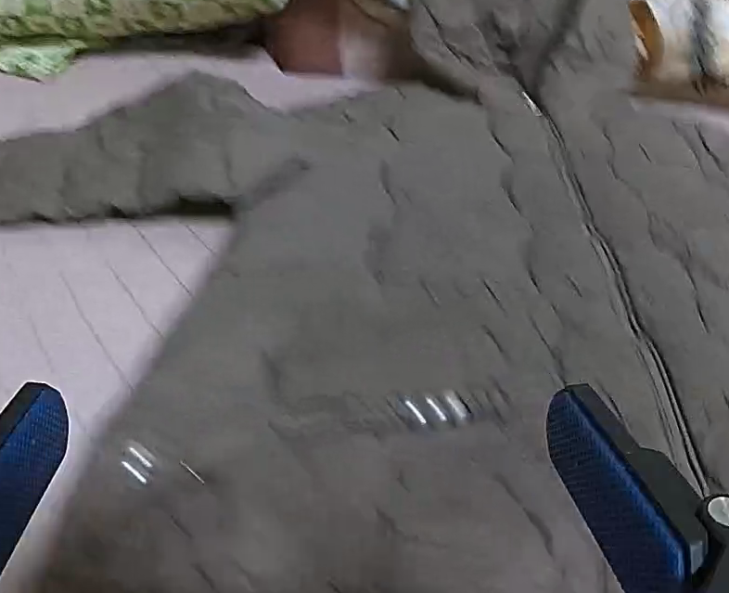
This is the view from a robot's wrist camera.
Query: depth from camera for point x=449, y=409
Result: Close to 25.8cm.
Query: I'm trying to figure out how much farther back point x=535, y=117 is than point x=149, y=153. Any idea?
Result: 10.7cm farther.
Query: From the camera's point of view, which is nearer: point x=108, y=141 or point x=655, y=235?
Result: I'd say point x=655, y=235.
